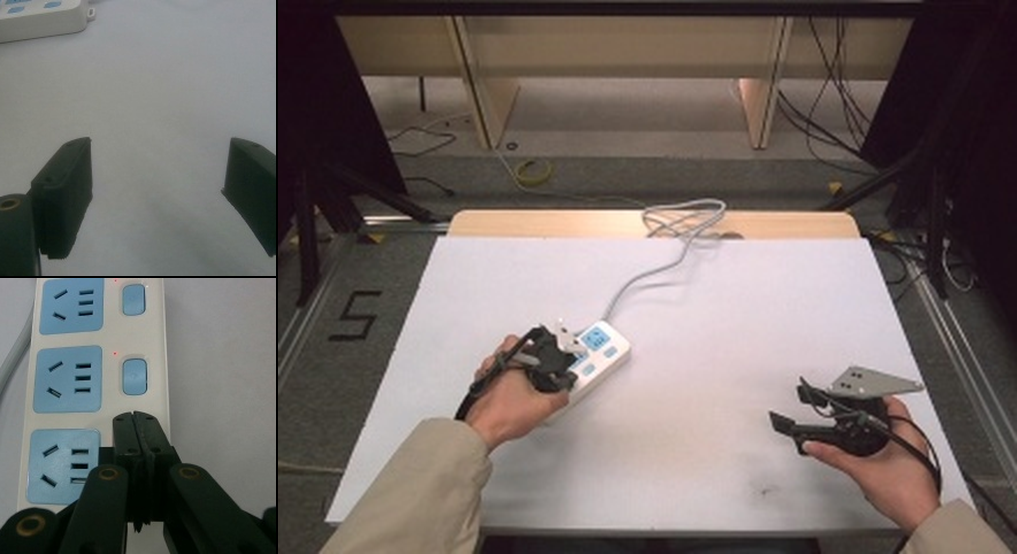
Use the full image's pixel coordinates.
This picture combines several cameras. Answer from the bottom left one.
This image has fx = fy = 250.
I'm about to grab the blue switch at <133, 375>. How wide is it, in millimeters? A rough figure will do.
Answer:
12
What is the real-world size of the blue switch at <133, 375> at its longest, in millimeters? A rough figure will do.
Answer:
18
